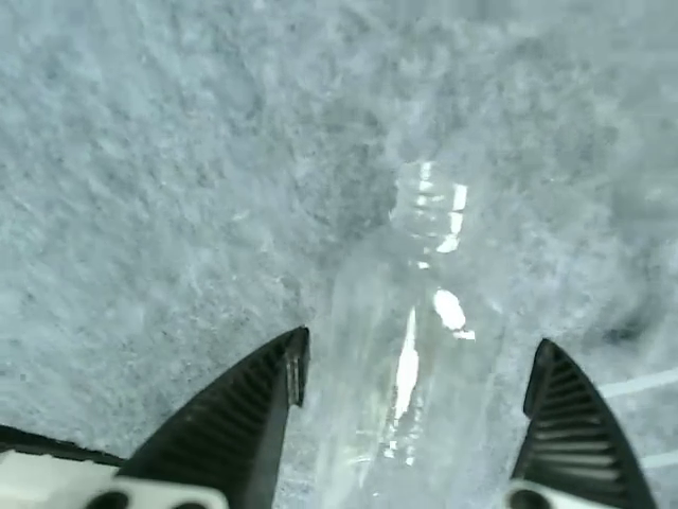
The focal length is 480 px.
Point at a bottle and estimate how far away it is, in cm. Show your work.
Location: (408, 368)
Edges: (327, 334), (498, 339)
Span in the image = √((498 - 327)² + (339 - 334)²) = 171 px
True span ≈ 5.1 cm
Distance = focal length · true span / span in the image = 480 · 5.1 / 171 = 14.3 cm
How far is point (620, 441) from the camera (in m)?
0.084
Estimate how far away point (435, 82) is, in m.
0.112
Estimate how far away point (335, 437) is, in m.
0.161
